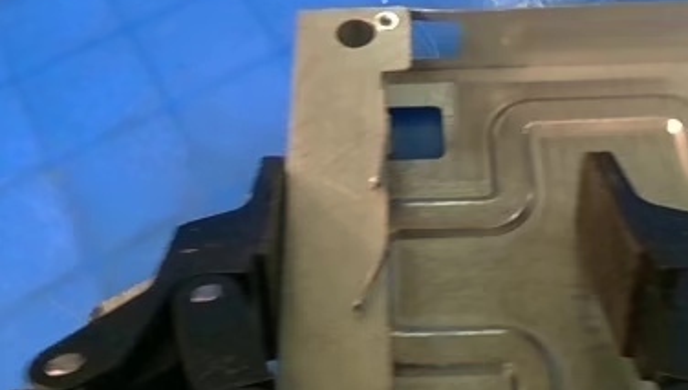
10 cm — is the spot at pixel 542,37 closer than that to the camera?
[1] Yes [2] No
[2]
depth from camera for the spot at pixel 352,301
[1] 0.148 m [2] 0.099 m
[1]
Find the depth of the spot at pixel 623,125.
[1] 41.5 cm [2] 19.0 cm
[2]
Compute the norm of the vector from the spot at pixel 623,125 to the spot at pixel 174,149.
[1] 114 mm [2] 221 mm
[1]
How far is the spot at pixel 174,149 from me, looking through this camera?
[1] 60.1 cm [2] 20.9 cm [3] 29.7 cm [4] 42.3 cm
[2]
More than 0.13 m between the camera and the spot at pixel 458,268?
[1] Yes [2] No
[1]
